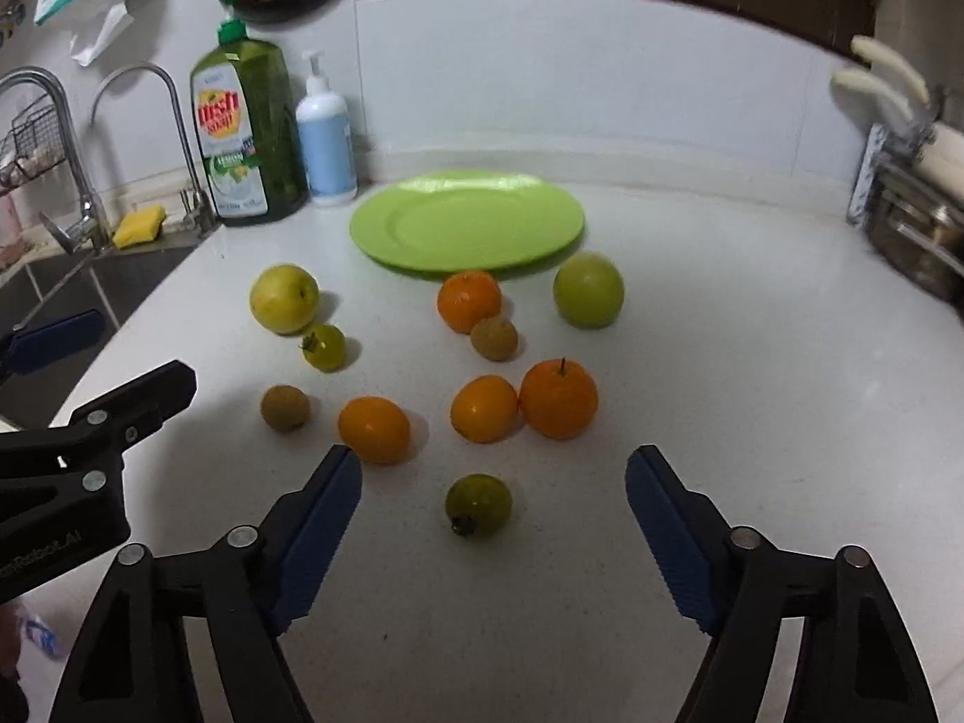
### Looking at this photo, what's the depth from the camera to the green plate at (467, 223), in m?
Looking through the camera, the green plate at (467, 223) is about 0.41 metres away.

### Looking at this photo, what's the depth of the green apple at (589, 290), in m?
Looking through the camera, the green apple at (589, 290) is about 0.27 metres away.

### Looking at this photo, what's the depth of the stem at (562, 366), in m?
Looking through the camera, the stem at (562, 366) is about 0.20 metres away.

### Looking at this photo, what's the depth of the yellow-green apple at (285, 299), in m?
Looking through the camera, the yellow-green apple at (285, 299) is about 0.26 metres away.

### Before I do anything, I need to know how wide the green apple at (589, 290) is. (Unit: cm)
To grasp the green apple at (589, 290), the gripper must open about 5 centimetres.

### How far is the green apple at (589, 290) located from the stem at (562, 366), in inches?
A straight line from the green apple at (589, 290) to the stem at (562, 366) would be 3 inches long.

